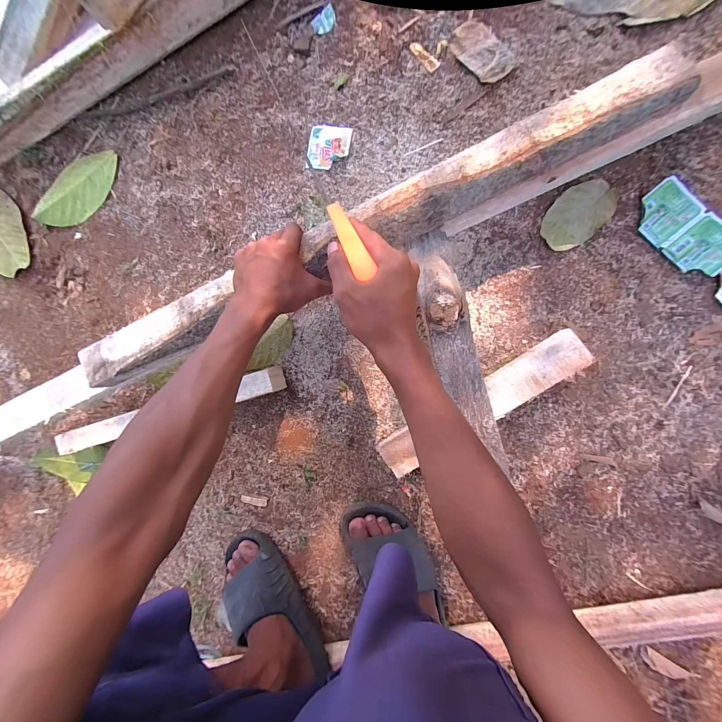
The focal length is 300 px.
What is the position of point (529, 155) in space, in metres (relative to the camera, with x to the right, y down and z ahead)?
(0.195, -0.239, 0.354)

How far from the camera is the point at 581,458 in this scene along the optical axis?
45.3cm

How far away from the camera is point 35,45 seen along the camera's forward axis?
52.6 centimetres

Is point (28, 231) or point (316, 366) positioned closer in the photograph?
point (316, 366)

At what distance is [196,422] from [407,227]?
32.8 centimetres

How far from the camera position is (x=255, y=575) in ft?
1.62

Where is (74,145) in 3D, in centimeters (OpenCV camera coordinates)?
(-56.2, -42.3, 59.8)

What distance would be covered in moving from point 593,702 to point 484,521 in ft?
0.35

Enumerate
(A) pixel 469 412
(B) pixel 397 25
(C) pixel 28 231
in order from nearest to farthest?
1. (A) pixel 469 412
2. (B) pixel 397 25
3. (C) pixel 28 231

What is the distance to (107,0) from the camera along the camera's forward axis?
0.45 m

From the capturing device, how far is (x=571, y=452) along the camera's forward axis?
1.492 ft

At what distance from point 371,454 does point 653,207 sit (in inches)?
21.41

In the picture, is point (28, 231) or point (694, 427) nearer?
point (694, 427)

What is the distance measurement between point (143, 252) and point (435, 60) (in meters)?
0.60

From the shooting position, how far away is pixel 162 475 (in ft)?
0.82

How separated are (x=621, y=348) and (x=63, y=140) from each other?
1.05 meters

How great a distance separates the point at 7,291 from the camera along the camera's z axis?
2.046 ft

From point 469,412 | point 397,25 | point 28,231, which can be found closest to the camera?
point 469,412

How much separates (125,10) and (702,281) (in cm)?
93.7

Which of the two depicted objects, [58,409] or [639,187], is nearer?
[639,187]

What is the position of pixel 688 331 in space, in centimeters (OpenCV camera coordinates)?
(45.9, -4.2, 42.7)

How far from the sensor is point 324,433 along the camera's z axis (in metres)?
0.52

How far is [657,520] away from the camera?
0.44 m
